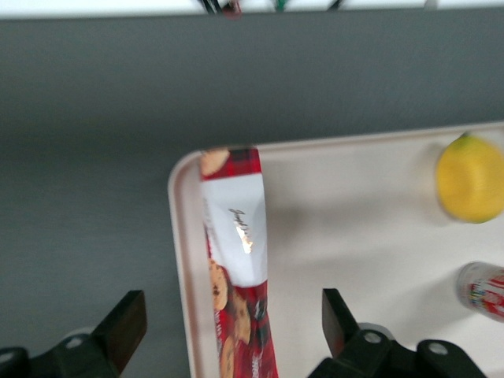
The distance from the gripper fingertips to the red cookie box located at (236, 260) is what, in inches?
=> 1.5
